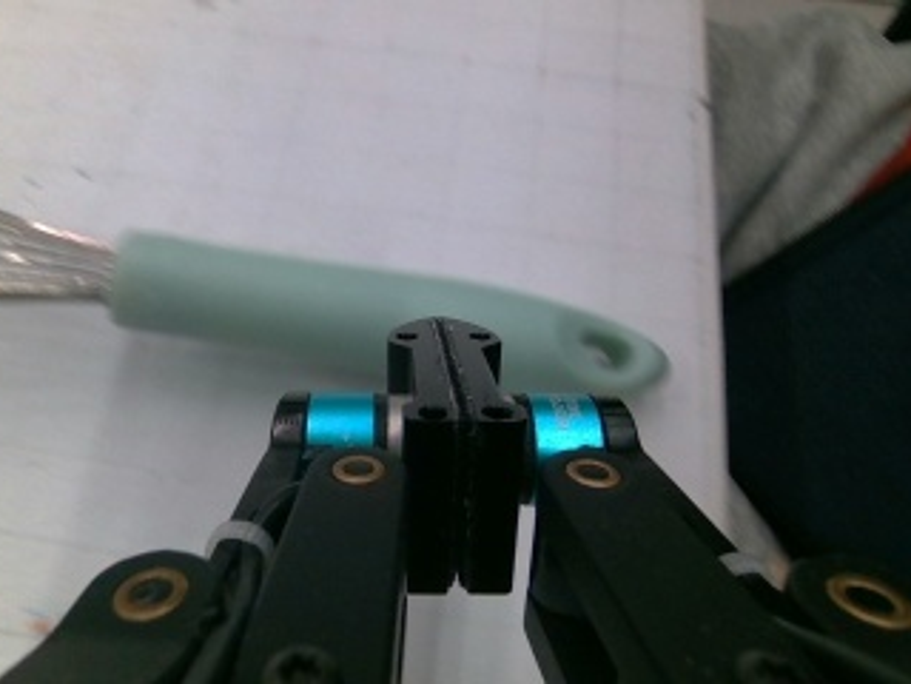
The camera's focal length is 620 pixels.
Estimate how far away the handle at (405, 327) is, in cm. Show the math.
Physical size ≈ 12.7 cm
Edges: (113, 283), (668, 368)
Size in pixels = sqrt((668 - 113)^2 + (368 - 283)^2) = 561 px
Depth = focal length * physical size / size in pixels = 620 * 12.7 / 561 = 14.0 cm
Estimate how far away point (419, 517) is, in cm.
8.1
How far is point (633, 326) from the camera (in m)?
0.16
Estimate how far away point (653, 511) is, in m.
0.06
